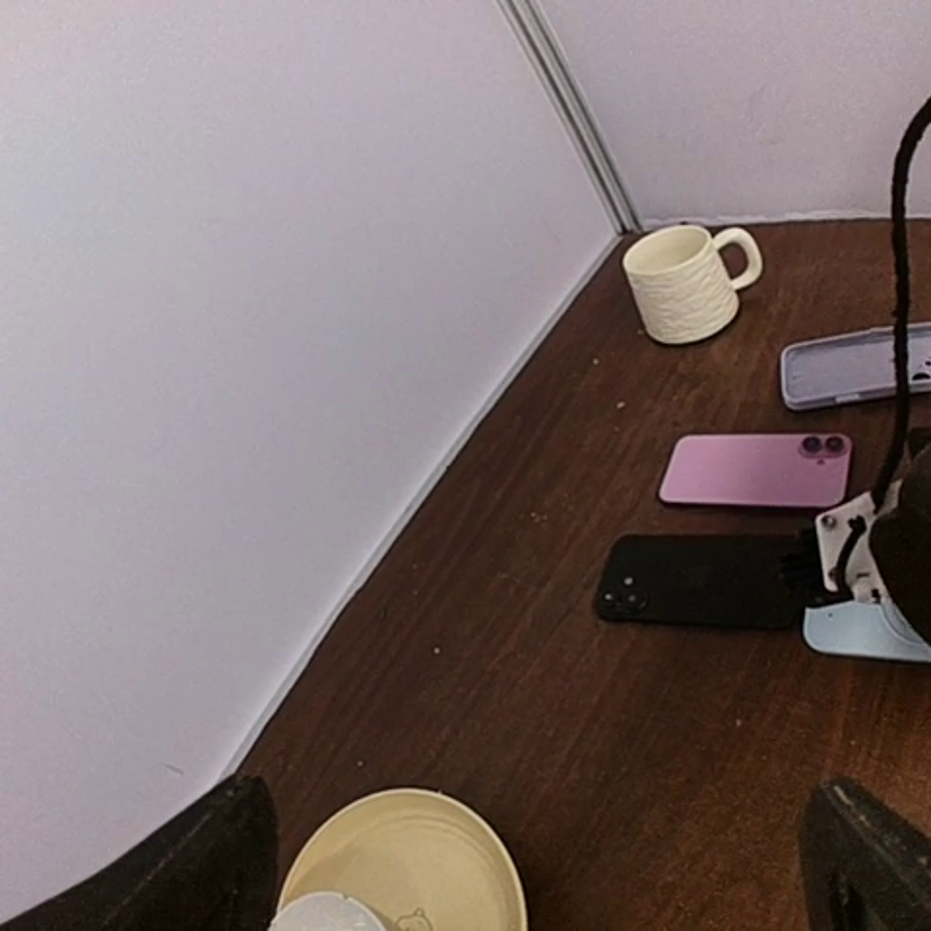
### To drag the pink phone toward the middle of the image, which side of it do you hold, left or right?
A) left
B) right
A) left

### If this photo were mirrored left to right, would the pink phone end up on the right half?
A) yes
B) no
B) no

